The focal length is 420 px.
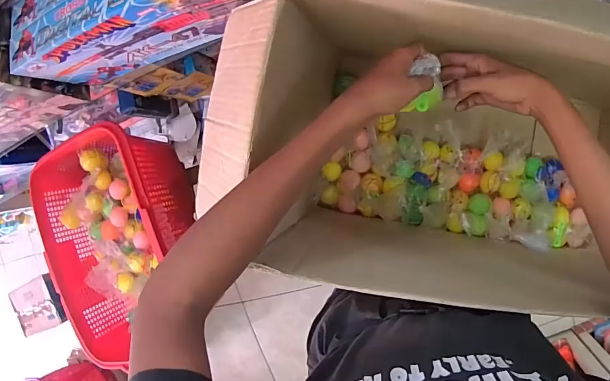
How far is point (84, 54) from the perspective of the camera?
474 millimetres

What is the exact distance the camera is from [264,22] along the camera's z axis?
15.07 inches

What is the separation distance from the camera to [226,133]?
1.424 feet

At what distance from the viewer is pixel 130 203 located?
72.8 centimetres

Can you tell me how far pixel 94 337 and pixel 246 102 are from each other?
0.623 meters

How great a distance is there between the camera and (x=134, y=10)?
398mm

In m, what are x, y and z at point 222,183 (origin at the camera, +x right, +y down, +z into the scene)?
(-0.089, -0.007, 0.444)

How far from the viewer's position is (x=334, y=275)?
16.37 inches

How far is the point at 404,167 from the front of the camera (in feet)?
2.225

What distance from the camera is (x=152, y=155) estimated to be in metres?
0.674

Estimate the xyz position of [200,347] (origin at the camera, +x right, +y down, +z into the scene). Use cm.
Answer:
(-8.6, 12.2, 30.2)

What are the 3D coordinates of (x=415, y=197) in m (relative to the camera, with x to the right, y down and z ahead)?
(0.184, 0.013, 0.675)

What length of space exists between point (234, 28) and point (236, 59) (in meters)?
0.047

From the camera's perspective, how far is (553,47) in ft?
1.115
